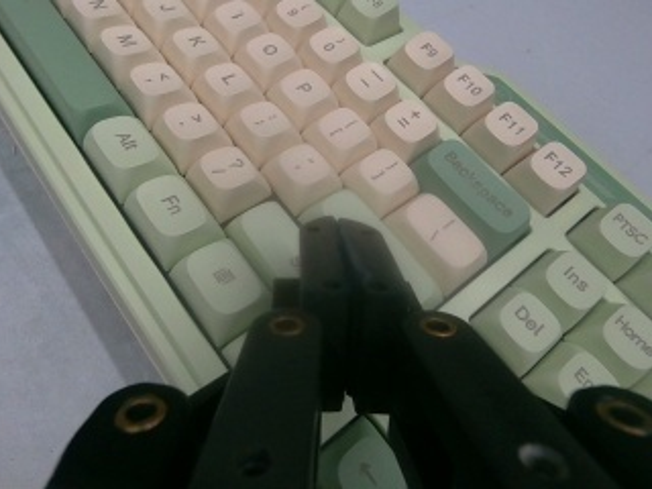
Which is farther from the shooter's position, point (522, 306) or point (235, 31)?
point (235, 31)

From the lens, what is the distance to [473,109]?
0.14m

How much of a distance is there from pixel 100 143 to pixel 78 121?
0.01 meters

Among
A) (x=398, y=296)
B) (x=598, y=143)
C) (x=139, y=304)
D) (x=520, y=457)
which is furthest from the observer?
(x=598, y=143)

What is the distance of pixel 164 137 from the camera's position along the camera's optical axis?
0.12 meters

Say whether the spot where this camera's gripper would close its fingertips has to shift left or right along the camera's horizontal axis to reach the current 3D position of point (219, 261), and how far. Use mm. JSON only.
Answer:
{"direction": "left", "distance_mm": 28}

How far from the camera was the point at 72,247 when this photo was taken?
0.412 feet

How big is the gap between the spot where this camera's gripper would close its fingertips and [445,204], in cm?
4.0

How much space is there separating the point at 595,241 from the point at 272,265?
9.5 centimetres

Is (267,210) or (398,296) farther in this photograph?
(267,210)

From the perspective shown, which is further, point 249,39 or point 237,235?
point 249,39

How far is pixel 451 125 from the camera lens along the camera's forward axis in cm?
14.7

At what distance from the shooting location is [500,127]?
141mm

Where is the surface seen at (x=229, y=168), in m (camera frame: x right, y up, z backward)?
(-0.026, 0.020, -0.118)

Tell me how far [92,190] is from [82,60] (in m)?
0.04

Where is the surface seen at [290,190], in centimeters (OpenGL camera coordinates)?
(-1.0, 1.5, -12.0)

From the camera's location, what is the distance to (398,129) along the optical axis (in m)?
0.14

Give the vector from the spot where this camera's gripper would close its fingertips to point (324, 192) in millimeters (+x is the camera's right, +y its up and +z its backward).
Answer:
(-3, 21, -10)

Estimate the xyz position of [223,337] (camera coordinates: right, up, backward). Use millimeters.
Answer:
(-24, -21, -100)

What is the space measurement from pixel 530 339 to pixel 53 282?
0.13 meters

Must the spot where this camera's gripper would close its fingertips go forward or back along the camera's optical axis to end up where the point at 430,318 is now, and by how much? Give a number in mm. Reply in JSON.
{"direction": "back", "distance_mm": 37}

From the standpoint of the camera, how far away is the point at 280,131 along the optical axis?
12.7 centimetres

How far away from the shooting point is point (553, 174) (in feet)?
0.45

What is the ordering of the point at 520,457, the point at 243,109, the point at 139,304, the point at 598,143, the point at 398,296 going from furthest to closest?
the point at 598,143
the point at 243,109
the point at 139,304
the point at 398,296
the point at 520,457

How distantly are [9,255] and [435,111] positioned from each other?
0.452 feet

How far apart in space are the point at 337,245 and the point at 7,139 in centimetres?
12.1

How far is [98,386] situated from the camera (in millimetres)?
110
